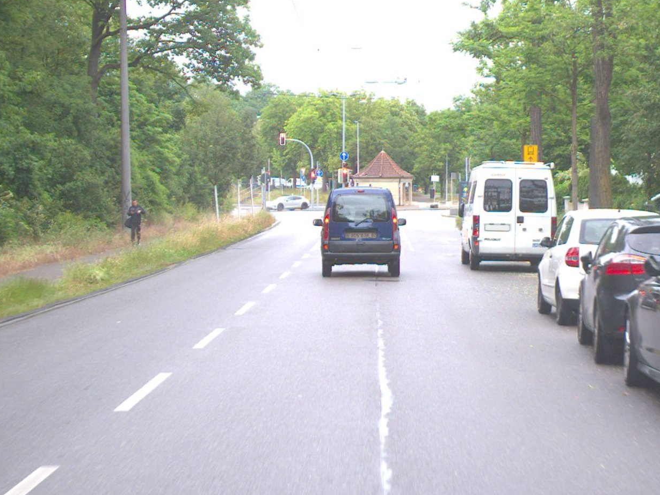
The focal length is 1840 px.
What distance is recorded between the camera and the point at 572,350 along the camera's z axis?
19.5m

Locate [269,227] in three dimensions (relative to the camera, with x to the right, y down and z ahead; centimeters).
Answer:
(-256, -83, 7863)

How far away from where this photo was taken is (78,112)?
250ft

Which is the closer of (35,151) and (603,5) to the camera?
(603,5)

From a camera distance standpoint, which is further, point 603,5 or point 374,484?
point 603,5

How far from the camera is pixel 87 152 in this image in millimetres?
71424

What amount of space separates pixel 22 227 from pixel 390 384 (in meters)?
40.1

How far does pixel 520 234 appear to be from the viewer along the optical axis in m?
41.8

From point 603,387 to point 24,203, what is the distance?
46.2m

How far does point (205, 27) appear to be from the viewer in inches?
3057

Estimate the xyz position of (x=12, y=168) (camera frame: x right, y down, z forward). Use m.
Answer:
(-10.71, -2.66, 62.48)

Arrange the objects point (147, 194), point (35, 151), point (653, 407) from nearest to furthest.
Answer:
1. point (653, 407)
2. point (35, 151)
3. point (147, 194)

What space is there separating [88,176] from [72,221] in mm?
10335

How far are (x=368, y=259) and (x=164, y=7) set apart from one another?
1701 inches

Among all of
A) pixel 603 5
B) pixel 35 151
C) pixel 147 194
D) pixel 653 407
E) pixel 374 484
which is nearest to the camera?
pixel 374 484

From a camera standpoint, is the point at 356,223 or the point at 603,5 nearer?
the point at 356,223

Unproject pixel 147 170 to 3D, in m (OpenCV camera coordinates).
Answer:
(-7.52, -3.13, 76.02)

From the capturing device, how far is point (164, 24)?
256ft

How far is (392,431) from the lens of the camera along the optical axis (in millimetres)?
12173

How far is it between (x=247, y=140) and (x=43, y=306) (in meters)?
40.3

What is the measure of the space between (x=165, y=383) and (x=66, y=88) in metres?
59.8

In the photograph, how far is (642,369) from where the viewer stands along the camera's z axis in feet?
50.9

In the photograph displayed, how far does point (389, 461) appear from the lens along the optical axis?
10.8 meters
